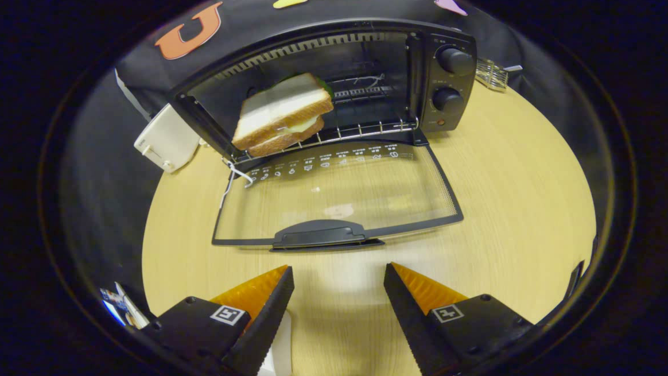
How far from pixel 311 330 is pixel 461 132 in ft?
1.132

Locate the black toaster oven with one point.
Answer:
[334,79]

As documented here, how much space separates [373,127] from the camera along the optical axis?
0.211 meters

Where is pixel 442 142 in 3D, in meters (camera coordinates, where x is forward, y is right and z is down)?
(0.214, 0.147, -0.074)

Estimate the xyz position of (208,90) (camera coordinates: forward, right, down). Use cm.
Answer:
(15.1, -15.2, -13.8)

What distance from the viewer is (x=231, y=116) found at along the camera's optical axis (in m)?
0.209

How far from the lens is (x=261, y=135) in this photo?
0.562 ft

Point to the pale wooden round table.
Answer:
(512, 177)

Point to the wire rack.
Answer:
(362, 131)

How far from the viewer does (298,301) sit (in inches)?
5.79

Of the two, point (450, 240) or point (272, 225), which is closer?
point (450, 240)

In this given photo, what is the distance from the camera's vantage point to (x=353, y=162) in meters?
0.222

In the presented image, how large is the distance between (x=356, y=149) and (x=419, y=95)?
0.112 m

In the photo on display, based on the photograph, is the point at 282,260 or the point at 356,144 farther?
the point at 356,144

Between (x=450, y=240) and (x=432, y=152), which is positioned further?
(x=432, y=152)

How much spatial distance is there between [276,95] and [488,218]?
0.949 feet

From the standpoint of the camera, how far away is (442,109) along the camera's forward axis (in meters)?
0.167

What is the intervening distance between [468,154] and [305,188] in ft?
0.719

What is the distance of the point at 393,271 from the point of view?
123 millimetres

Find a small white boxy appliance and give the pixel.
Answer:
(164,139)

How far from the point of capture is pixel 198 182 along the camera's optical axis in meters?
0.288
